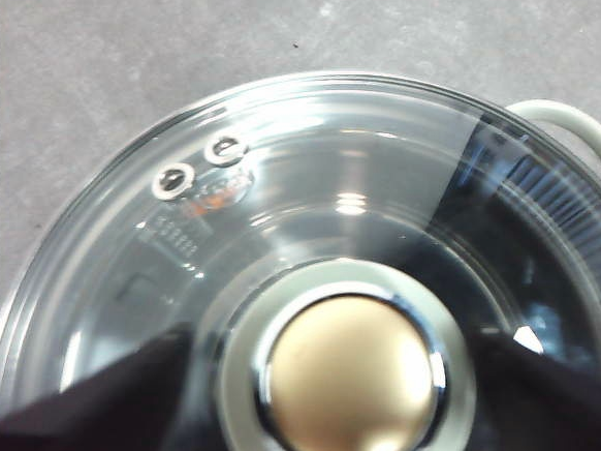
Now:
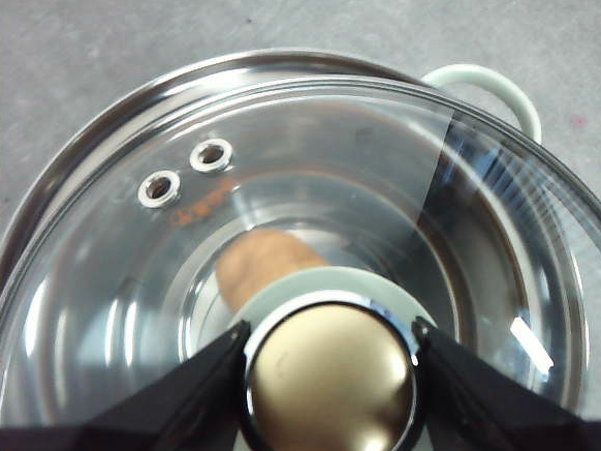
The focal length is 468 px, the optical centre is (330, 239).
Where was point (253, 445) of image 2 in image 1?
moved
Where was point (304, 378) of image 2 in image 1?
moved
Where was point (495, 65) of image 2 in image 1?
[560, 97]
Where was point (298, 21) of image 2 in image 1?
[347, 46]
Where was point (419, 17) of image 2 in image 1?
[477, 44]
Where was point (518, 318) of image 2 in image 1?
out of view
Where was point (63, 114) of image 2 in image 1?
[101, 138]
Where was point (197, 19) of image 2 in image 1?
[242, 43]
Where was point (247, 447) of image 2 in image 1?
moved
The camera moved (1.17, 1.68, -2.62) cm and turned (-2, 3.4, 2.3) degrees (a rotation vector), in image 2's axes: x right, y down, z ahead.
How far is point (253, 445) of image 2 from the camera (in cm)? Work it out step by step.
Match in image 1: it moved, so can't triangulate
Depth by eye ~ 10.6 cm
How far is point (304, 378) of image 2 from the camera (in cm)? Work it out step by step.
Match in image 1: it moved, so can't triangulate
Depth by eye ~ 10.5 cm
